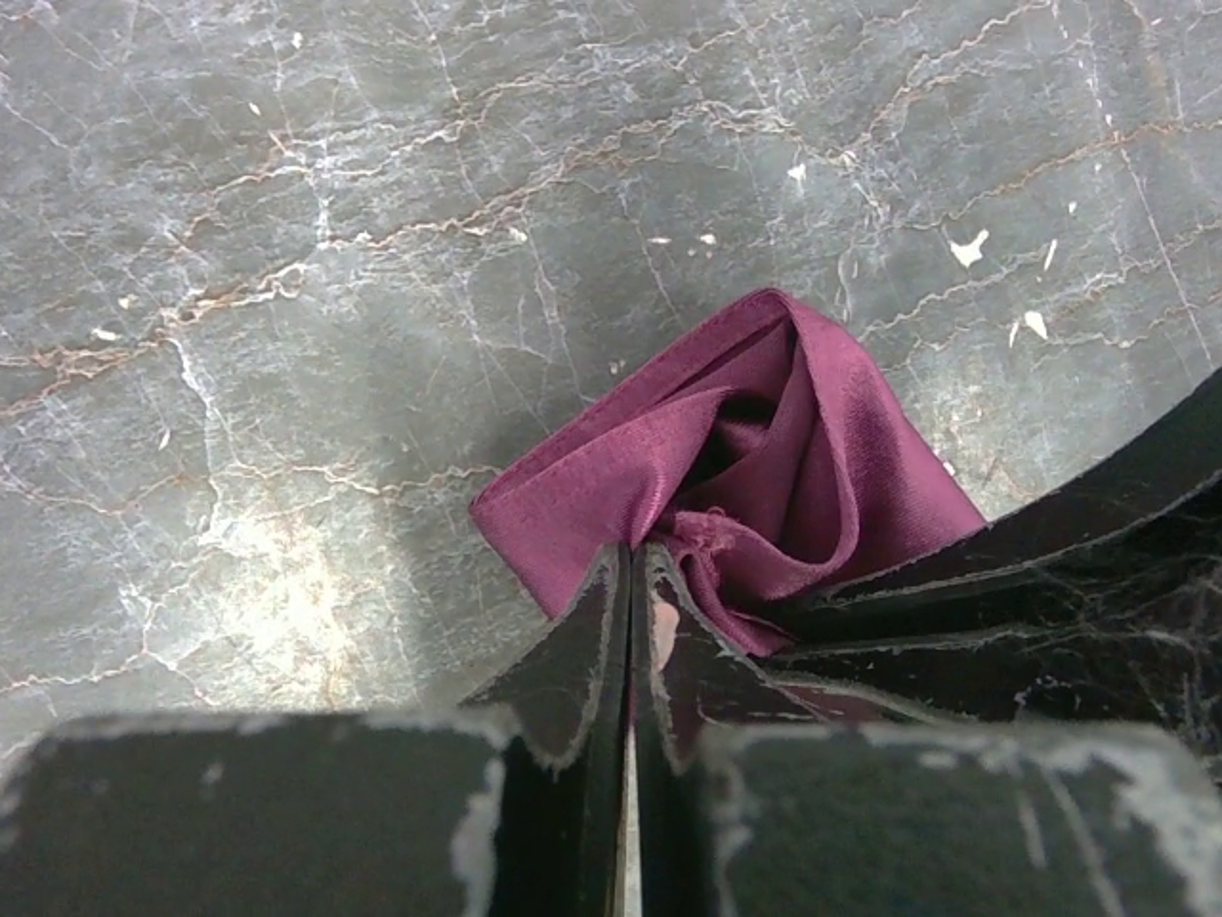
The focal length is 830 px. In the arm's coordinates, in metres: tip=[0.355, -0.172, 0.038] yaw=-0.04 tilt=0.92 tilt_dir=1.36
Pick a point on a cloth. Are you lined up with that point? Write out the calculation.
Cloth: at (751, 457)
Where the gripper would land if it went straight down: (605, 552)
Error right in the image ≈ 0.025 m
Error up in the image ≈ 0.020 m
Image right, in the arm's axes = (cos(yaw), sin(yaw)) = (cos(-0.04), sin(-0.04)) = (0.999, -0.040)
Image up, in the arm's axes = (-sin(yaw), cos(yaw)) = (0.040, 0.999)
Move = error right × image right + error up × image up = 0.025 × (0.999, -0.040) + 0.020 × (0.040, 0.999) = (0.026, 0.019) m
Goal = tip + move = (0.355, -0.172) + (0.026, 0.019) = (0.381, -0.153) m
Length of the move = √(0.026² + 0.019²) = 0.032 m
Lined up (within 0.02 m)? 0.032 ≥ 0.02, so no
